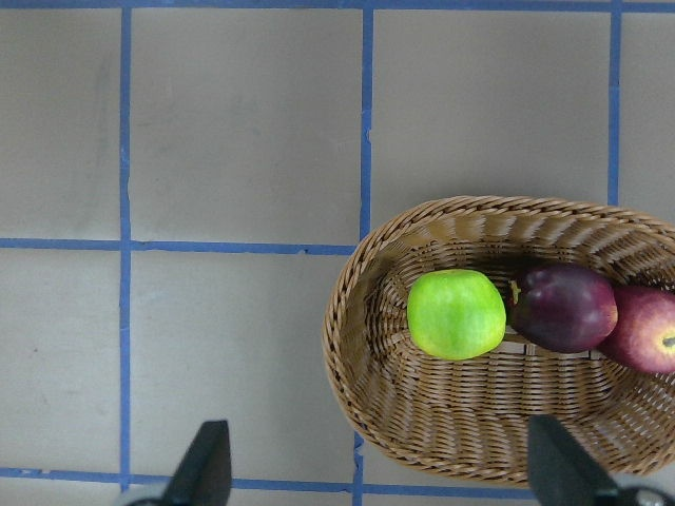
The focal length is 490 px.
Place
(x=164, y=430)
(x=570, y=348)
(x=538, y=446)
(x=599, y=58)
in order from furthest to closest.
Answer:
(x=164, y=430) > (x=599, y=58) > (x=570, y=348) > (x=538, y=446)

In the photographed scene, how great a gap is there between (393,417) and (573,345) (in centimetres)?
16.5

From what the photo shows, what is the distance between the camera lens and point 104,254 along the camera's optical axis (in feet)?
1.597

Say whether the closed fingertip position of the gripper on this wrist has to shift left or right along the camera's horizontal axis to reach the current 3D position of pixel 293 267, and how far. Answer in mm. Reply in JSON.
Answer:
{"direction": "left", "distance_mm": 57}

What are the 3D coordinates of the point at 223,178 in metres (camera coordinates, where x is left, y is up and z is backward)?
(0.113, 0.074, -0.478)

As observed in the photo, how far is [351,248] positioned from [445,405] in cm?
17.5

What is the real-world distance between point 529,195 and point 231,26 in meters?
0.329

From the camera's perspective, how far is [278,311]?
1.586 feet

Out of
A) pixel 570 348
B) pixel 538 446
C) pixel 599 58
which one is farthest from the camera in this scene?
pixel 599 58

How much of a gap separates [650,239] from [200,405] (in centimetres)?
43.8

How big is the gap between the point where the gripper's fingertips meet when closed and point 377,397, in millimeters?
292

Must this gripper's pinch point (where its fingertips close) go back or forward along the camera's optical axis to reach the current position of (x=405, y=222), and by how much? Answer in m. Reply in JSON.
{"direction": "forward", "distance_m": 0.241}

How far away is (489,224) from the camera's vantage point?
0.423 m

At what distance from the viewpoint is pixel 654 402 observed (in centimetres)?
43.6

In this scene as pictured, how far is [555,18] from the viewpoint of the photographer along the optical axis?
0.459 metres

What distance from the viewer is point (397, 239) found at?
40.5 cm

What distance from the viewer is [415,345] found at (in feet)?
1.514

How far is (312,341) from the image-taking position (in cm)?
48.4

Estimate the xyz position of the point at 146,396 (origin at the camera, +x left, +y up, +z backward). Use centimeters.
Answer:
(19.5, -14.4, -49.4)

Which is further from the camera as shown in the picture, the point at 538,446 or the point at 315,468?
the point at 315,468

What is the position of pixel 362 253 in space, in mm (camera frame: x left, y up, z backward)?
(-19, 1, -404)

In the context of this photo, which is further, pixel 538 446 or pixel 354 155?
pixel 354 155

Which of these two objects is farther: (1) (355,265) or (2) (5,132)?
(2) (5,132)

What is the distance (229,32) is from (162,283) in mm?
253

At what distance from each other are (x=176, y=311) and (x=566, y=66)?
0.444 metres

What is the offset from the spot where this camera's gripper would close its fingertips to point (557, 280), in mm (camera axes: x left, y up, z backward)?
(-165, 37, -236)

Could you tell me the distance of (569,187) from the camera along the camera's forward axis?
1.533 ft
